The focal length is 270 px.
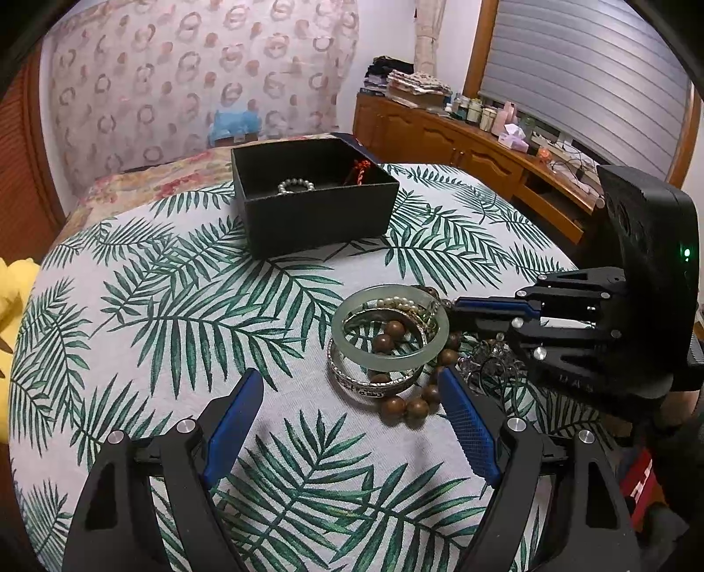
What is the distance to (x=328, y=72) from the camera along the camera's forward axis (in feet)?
4.913

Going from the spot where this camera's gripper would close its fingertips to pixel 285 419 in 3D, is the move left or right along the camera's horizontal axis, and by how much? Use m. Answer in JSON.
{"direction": "left", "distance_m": 0.037}

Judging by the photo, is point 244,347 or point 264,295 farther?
point 264,295

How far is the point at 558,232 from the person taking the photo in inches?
38.88

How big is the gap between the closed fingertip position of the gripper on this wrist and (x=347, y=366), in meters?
0.034

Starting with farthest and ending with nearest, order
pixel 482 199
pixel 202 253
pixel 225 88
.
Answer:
pixel 225 88, pixel 482 199, pixel 202 253

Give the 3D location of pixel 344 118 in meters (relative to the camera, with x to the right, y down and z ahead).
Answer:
(-0.063, -1.512, 1.901)

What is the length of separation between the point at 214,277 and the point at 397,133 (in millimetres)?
1846

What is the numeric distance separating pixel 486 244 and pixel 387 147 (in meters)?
1.799

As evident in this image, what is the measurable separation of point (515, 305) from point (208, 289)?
0.703 ft

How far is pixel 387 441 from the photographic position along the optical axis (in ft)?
0.446

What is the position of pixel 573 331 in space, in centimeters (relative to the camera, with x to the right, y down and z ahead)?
(11.3, 1.6, 10.4)

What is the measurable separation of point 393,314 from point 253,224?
118mm

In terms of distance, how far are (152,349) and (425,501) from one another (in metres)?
0.194

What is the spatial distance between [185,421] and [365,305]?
13.4cm

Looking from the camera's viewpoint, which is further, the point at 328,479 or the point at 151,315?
the point at 151,315

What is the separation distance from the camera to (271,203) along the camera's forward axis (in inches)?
6.91

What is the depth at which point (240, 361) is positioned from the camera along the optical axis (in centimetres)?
15.5

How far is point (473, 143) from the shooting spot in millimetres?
1137

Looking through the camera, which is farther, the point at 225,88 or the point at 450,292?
the point at 225,88

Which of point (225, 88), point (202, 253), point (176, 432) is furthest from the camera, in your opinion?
point (225, 88)

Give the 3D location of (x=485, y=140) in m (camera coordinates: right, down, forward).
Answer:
(0.670, -0.801, 1.070)

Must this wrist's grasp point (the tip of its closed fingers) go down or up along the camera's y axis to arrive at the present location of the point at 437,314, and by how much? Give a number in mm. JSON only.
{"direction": "up", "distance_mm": 25}

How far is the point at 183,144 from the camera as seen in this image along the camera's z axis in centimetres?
143.8

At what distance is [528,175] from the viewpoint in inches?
37.92

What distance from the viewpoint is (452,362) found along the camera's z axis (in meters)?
0.161

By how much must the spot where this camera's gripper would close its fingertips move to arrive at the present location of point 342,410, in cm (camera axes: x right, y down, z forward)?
(-0.5, 2.8, 1.4)
